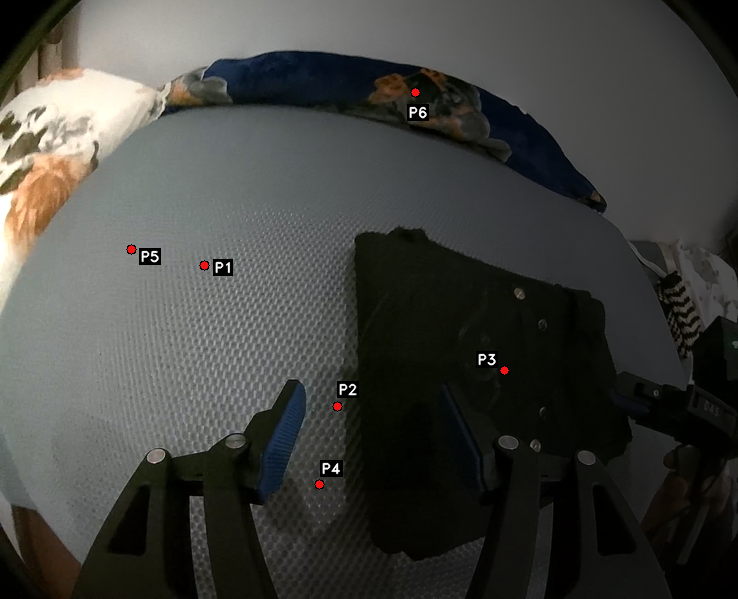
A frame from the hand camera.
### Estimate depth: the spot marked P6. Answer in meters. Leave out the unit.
0.38

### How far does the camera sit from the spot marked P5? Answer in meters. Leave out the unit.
0.19

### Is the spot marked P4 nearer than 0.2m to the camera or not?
Yes

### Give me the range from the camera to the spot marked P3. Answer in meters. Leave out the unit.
0.17

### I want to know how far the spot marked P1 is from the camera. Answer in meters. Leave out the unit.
0.20

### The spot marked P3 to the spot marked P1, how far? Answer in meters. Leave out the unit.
0.24

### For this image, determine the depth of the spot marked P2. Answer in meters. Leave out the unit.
0.18

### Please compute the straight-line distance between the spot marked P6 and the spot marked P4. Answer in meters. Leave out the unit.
0.55

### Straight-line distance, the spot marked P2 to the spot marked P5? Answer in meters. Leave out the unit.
0.24

